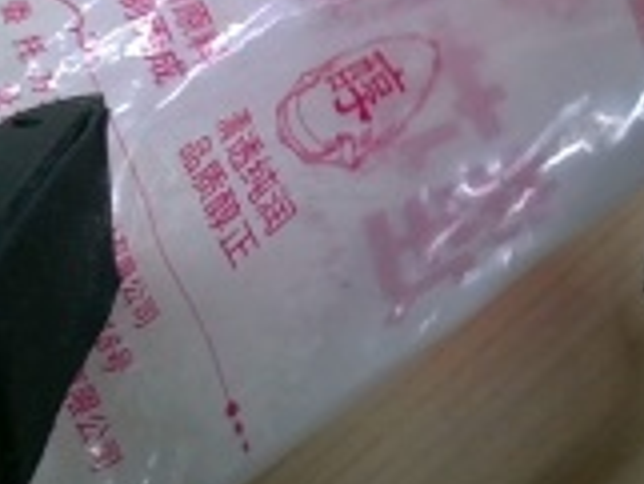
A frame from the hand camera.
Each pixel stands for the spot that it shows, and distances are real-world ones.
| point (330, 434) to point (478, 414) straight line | 19 mm |
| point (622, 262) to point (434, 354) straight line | 28 mm |
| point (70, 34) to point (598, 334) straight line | 75 mm |
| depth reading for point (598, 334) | 113 mm |
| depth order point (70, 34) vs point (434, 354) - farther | point (434, 354) |
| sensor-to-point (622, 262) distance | 115 mm |
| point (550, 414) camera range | 111 mm |
